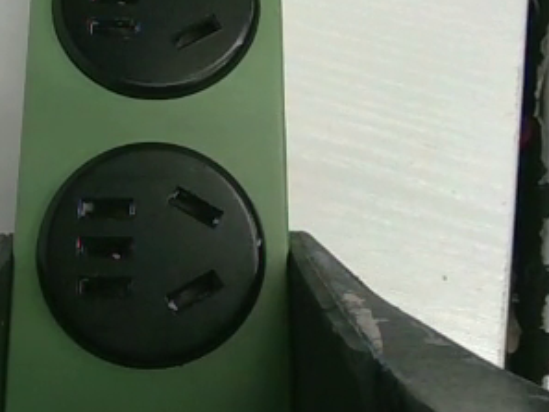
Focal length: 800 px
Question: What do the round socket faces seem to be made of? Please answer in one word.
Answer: Plastic

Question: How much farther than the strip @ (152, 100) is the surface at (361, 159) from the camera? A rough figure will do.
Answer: approx. 5 centimeters

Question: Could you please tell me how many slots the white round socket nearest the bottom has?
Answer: Five, but the socket is black.

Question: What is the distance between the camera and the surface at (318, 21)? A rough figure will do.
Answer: approx. 20 centimeters

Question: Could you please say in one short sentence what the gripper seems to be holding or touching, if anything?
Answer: The gripper's dark fingers appear to be on either side of a green power strip, seemingly touching it.

